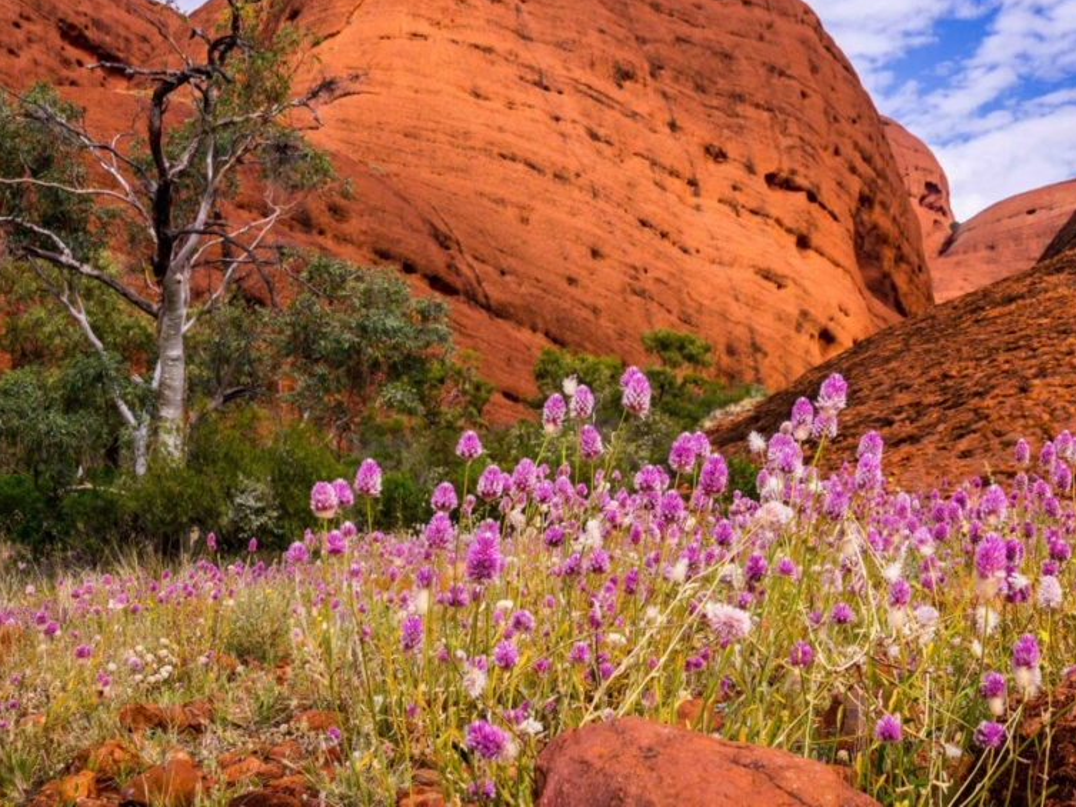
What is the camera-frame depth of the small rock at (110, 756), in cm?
276.2
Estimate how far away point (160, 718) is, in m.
3.182
